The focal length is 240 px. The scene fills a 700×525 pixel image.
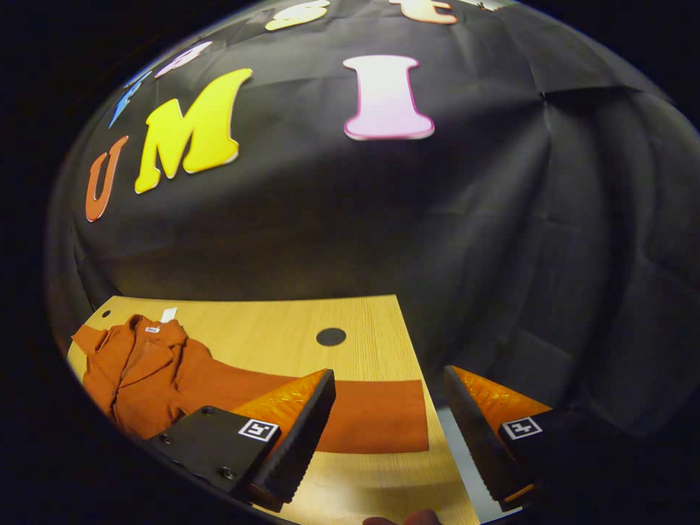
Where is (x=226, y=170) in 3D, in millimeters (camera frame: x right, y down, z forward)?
(-283, -227, 429)

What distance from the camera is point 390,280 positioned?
0.536 metres

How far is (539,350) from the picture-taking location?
45.7cm

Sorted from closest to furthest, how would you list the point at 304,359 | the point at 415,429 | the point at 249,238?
1. the point at 415,429
2. the point at 304,359
3. the point at 249,238

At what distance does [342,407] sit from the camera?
0.242 meters

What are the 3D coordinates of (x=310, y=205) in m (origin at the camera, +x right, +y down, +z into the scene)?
(-0.083, -0.133, 0.469)

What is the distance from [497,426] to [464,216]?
0.505m

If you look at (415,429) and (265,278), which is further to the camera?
(265,278)

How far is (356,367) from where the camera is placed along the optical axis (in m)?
0.320

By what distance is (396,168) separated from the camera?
0.442 meters

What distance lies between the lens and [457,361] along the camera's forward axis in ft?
2.020

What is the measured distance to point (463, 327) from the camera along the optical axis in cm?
57.6

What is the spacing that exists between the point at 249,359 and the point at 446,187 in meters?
0.548

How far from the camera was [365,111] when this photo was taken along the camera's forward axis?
395 mm

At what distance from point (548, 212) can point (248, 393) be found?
767mm

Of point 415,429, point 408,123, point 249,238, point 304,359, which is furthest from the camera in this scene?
point 249,238

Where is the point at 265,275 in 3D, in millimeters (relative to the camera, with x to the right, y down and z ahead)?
(-201, 33, 531)

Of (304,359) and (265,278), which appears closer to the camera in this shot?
(304,359)

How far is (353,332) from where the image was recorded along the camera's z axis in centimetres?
41.1

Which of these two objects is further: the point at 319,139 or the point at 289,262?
the point at 289,262

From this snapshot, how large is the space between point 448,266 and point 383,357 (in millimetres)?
304

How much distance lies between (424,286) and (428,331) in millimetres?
153

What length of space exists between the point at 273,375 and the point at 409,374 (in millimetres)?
206
